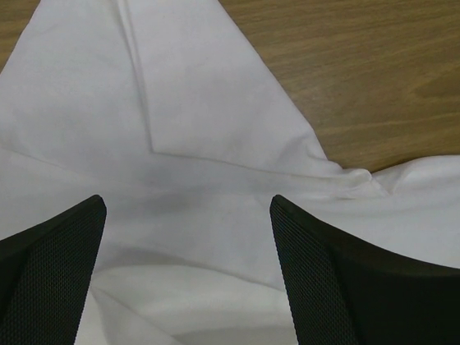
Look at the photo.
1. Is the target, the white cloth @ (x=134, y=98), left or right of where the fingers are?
left
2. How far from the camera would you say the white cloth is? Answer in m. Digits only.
0.195
